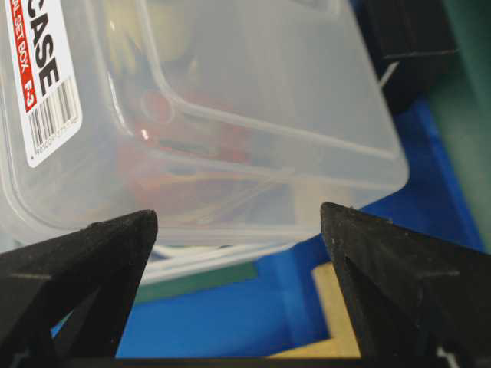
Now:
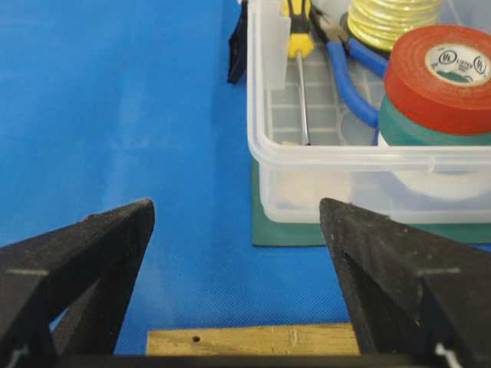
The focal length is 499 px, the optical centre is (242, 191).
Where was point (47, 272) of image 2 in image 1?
on the gripper
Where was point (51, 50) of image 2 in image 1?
out of view
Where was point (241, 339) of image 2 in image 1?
out of view
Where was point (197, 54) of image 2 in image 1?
out of view
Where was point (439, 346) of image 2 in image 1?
on the gripper
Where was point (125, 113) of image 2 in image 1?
out of view
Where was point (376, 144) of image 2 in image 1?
hidden
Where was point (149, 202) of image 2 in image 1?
on the gripper
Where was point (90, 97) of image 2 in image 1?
out of view
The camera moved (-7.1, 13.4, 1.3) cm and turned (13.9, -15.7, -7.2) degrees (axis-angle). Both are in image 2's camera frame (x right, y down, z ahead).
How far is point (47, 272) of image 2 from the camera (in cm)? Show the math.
Same point in image 1: it moves with the camera, so can't triangulate
Depth by eye ≈ 9.0 cm
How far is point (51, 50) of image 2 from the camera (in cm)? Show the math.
Same point in image 1: out of view, so can't triangulate
Depth by eye ≈ 41.5 cm
